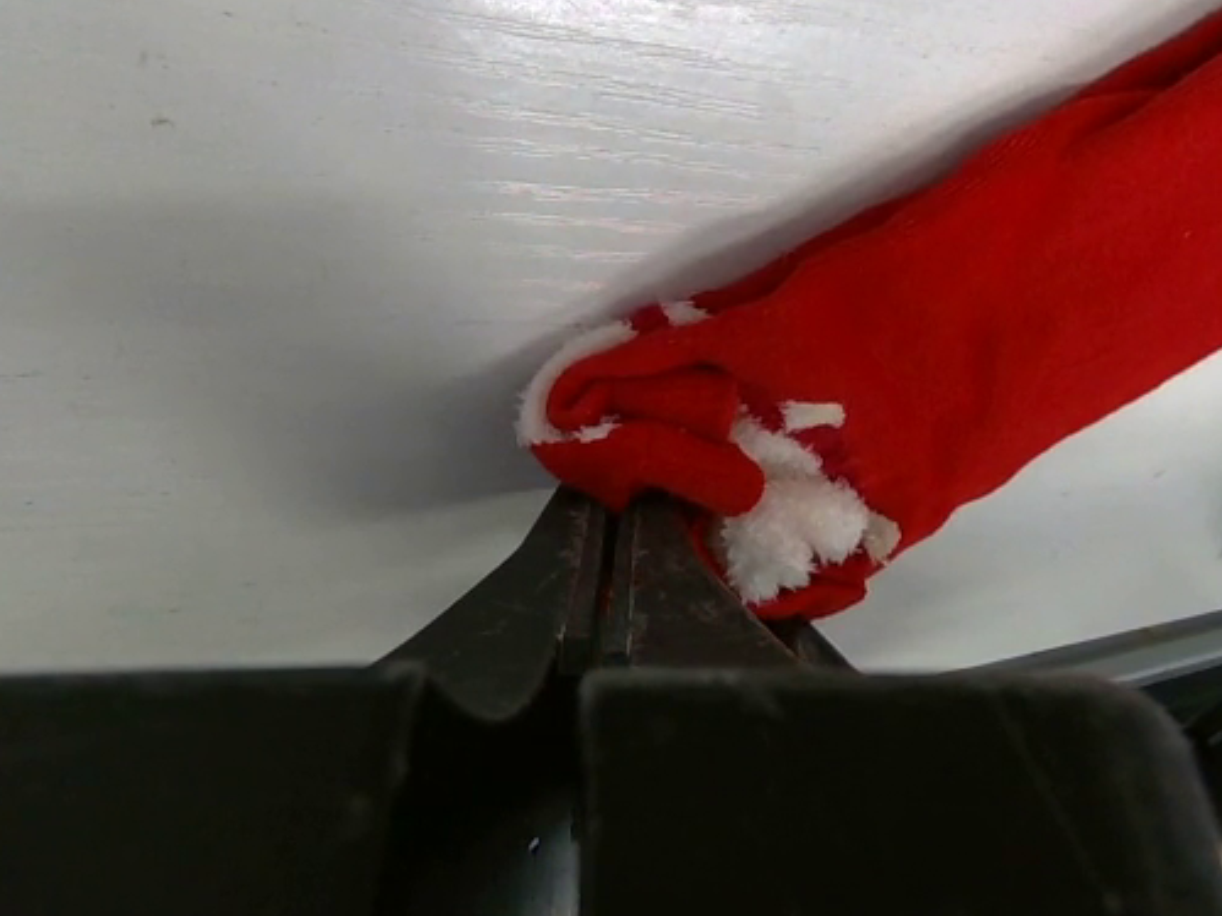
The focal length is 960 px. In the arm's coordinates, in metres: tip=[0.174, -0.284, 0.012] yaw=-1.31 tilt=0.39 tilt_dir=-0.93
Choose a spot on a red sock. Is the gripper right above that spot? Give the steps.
Red sock: at (836, 397)
Spot straight below the gripper: (606, 467)
Offset right in the picture ≈ 0.032 m
Offset up in the picture ≈ 0.015 m
Picture right, in the arm's axes = (cos(yaw), sin(yaw)) = (cos(-1.31), sin(-1.31)) = (0.258, -0.966)
Picture up, in the arm's axes = (-sin(yaw), cos(yaw)) = (0.966, 0.258)
Move = offset right × picture right + offset up × picture up = 0.032 × (0.258, -0.966) + 0.015 × (0.966, 0.258) = (0.023, -0.027) m
New position = tip + move = (0.174, -0.284) + (0.023, -0.027) = (0.197, -0.311) m
Length of the move = √(0.023² + (-0.027)²) = 0.035 m
Lined up (within 0.02 m)? 0.035 ≥ 0.02, so no
